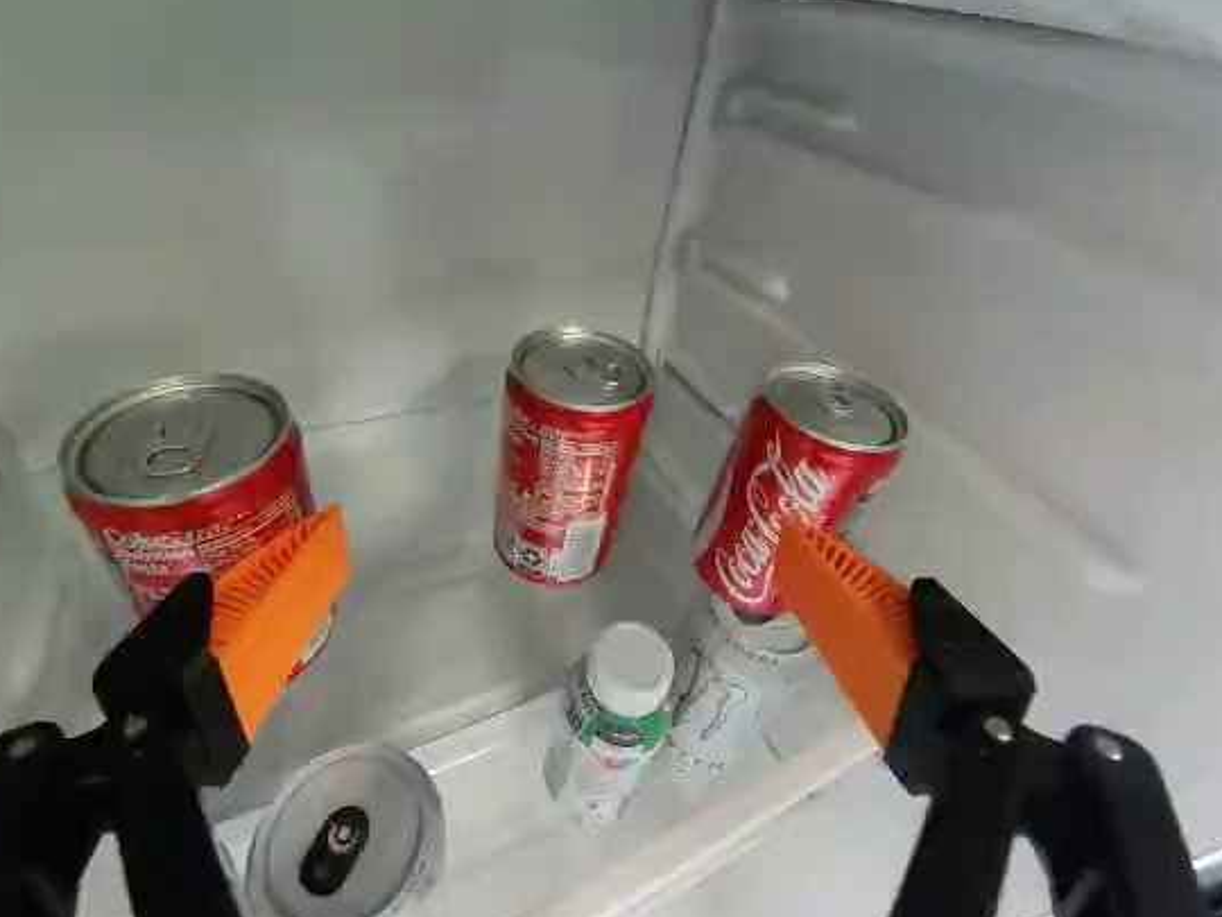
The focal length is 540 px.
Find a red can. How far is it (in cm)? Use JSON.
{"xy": [566, 456], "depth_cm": 18.5}
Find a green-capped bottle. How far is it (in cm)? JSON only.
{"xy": [605, 727], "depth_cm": 25.3}
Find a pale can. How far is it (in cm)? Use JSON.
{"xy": [727, 698], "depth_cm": 27.2}
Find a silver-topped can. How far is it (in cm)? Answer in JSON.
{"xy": [345, 838], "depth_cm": 17.5}
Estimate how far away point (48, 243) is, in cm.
22.7
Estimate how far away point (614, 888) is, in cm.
16.2
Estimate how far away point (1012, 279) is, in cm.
19.7
